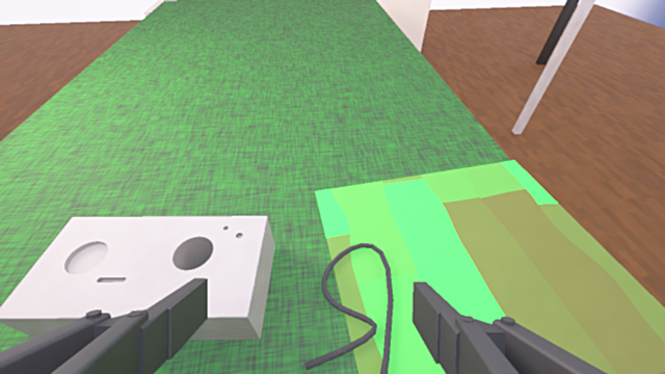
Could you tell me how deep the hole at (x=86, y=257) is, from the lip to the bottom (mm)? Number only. 5
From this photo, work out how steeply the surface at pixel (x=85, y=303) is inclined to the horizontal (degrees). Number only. 0
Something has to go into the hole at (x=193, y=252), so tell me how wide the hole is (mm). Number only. 32
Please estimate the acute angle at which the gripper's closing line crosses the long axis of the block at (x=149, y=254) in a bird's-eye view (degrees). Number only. 1
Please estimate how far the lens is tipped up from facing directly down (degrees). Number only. 44
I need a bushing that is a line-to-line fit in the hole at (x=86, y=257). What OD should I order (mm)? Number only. 30
